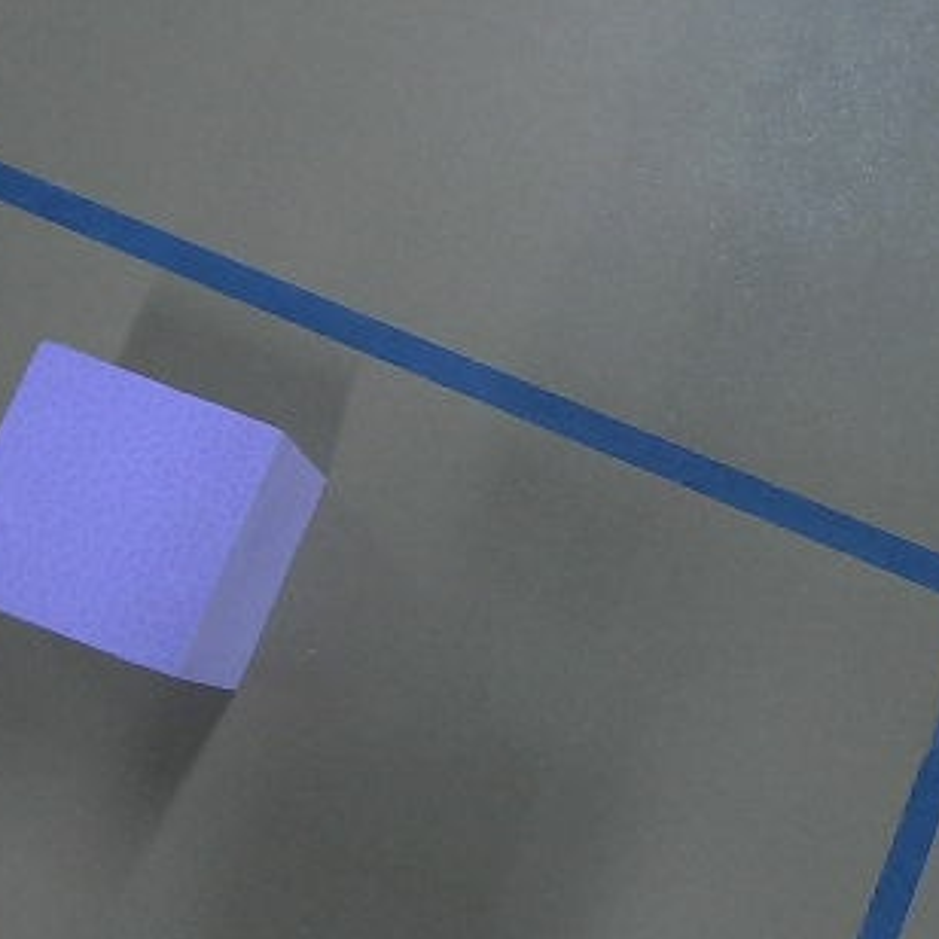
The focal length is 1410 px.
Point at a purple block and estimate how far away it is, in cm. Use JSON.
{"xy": [132, 516], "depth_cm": 31.9}
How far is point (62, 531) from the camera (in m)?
0.32
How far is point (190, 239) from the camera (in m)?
0.40
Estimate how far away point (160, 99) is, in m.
0.40
